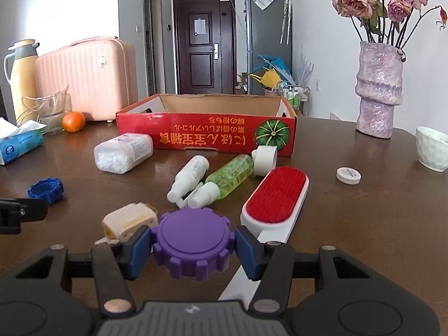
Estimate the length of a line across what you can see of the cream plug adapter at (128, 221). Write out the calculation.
Real size ≈ 5.1 cm
Opposite edges: (104, 233), (156, 208)
Size in the image = √((156 − 104)² + (233 − 208)²) = 58 px
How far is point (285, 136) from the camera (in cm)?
40.1
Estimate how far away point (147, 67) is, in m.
3.542
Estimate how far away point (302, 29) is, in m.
2.034
